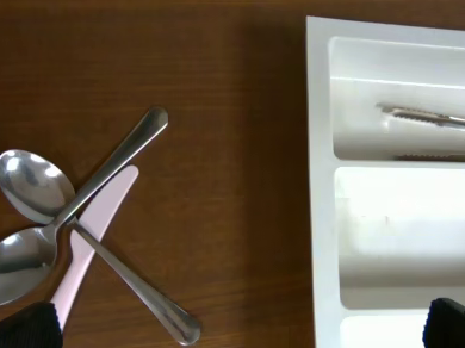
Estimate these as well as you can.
State whether the spoon located at 12,268 lies to the right or left of the thin metal handle located at 181,325 as seen in the image.
a) right
b) left
b
To get to the spoon located at 12,268, what vertical direction in the photo does the thin metal handle located at 181,325 need to move in?
a) up
b) down
a
